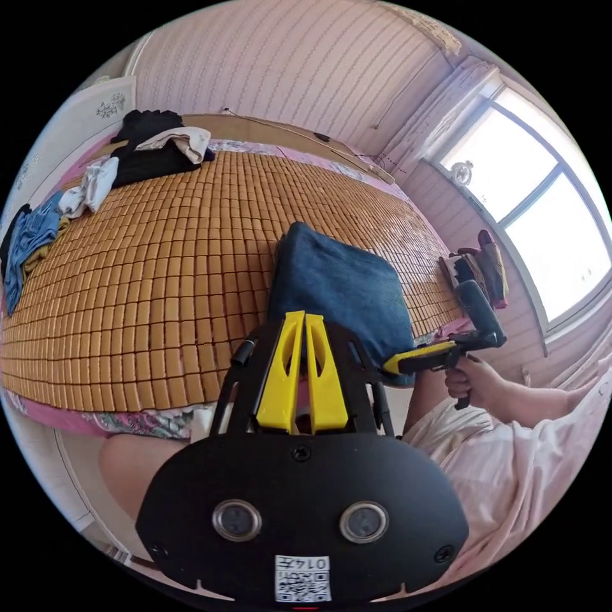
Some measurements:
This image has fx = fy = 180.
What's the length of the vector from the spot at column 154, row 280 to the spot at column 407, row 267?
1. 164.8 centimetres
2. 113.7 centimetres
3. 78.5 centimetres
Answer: 3. 78.5 centimetres
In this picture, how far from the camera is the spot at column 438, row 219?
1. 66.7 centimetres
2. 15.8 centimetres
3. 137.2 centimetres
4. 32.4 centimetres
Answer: 3. 137.2 centimetres
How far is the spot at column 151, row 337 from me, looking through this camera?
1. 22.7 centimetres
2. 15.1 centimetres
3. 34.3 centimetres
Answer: 1. 22.7 centimetres
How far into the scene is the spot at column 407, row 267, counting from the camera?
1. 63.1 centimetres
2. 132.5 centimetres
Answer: 1. 63.1 centimetres
